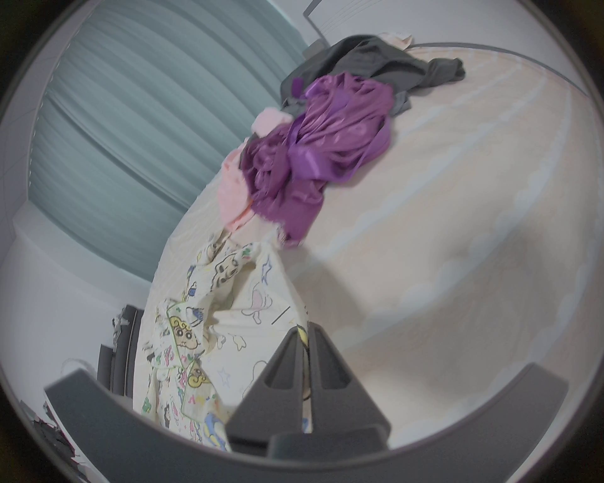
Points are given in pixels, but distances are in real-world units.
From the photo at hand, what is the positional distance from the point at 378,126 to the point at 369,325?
0.662ft

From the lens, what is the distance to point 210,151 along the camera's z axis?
1.14m

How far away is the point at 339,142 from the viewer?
16.4 centimetres

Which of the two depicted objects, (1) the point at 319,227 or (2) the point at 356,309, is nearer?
(2) the point at 356,309

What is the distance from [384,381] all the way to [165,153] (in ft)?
5.68

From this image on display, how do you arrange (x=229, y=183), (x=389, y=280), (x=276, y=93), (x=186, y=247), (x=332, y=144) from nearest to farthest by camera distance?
1. (x=389, y=280)
2. (x=332, y=144)
3. (x=229, y=183)
4. (x=186, y=247)
5. (x=276, y=93)

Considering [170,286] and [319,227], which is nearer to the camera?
[319,227]

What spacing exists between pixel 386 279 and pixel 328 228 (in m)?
0.08

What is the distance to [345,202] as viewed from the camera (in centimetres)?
16.8

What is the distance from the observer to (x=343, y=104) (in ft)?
0.54

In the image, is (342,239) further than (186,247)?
No

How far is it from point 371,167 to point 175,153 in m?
1.58

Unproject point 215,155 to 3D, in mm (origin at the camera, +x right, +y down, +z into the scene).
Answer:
(-725, -728, 1178)

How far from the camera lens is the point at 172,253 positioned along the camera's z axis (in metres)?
0.71

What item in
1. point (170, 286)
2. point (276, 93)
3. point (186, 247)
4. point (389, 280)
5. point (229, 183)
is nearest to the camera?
point (389, 280)

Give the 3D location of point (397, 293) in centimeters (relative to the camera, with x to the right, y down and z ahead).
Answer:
(6.6, 3.5, 9.9)

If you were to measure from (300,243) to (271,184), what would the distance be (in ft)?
0.28

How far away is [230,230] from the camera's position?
0.30 metres

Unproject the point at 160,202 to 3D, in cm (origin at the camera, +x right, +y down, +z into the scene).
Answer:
(-137.8, -39.0, 125.8)

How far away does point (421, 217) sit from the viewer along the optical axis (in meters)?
0.11

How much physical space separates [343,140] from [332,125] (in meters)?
0.03

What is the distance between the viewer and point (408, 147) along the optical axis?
0.485 feet

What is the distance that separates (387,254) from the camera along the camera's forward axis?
11.6 centimetres
